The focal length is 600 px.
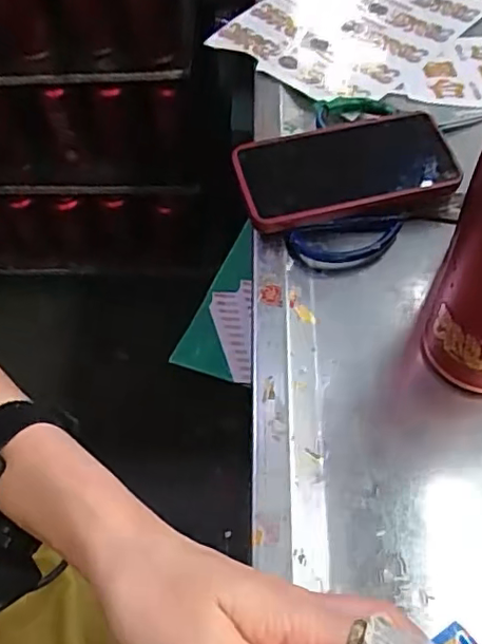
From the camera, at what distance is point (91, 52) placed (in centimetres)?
99.0

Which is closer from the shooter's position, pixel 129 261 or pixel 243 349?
pixel 243 349

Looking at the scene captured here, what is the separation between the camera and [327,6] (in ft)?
2.282

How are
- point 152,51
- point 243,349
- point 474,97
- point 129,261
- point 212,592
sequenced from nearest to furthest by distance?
point 212,592 < point 474,97 < point 243,349 < point 152,51 < point 129,261

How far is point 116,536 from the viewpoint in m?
0.234

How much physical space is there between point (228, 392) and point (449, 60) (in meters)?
0.705

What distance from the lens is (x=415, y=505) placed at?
0.347m

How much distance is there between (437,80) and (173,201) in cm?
64.2

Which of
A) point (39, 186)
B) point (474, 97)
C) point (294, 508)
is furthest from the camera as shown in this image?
point (39, 186)

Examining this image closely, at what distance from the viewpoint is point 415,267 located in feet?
1.524

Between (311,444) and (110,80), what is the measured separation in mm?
823

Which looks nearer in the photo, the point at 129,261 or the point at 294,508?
the point at 294,508

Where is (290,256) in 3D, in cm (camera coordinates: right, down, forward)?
(3.8, -4.7, 46.8)

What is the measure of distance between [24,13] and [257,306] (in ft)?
2.372

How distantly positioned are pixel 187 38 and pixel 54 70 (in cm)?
20.9

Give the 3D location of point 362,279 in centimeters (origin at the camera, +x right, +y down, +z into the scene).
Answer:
(9.1, -2.9, 46.2)

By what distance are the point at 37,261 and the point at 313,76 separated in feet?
2.797

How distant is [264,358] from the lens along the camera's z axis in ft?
1.342

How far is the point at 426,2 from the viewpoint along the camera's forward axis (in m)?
0.723

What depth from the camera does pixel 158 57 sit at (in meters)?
0.986

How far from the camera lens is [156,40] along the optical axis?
975 millimetres

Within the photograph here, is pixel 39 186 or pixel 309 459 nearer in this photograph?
pixel 309 459

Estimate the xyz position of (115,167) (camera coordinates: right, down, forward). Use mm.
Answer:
(-229, -271, 1153)
